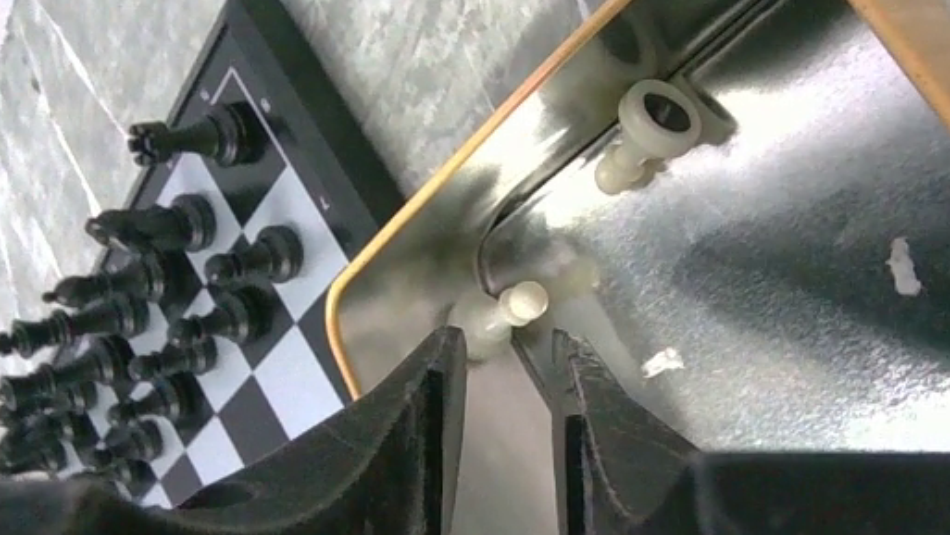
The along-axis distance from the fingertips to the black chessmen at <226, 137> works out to 7.9 centimetres.
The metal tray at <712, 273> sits 4.4 centimetres from the gripper's fingertips.
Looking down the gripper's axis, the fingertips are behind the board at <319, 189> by 6.3 centimetres.
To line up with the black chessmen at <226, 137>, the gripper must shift left.
